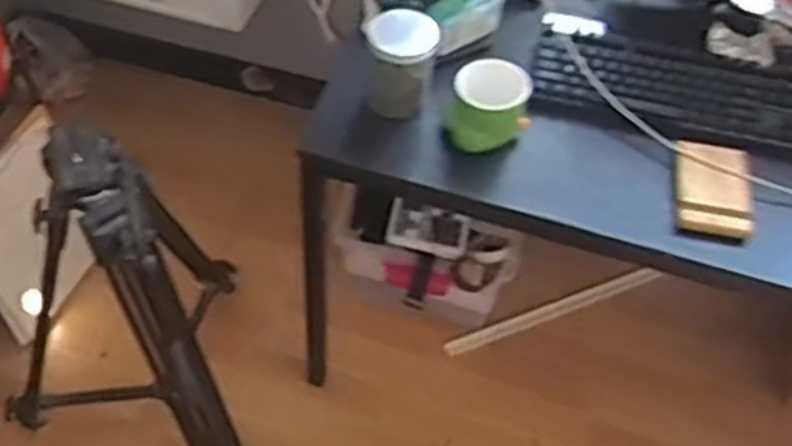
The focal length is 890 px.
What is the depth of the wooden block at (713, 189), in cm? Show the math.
Endpoints: (715, 145), (715, 237)
True span ~ 11.3 cm
Span in the image = 237 - 145 = 92 px
Distance from the camera = focal length * true span / span in the image = 890 * 11.3 / 92 = 109.3 cm
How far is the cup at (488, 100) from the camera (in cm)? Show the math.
Endpoints: (487, 58), (487, 152)
True span ~ 12.0 cm
Span in the image = 152 - 58 = 94 px
Distance from the camera = focal length * true span / span in the image = 890 * 12.0 / 94 = 113.6 cm
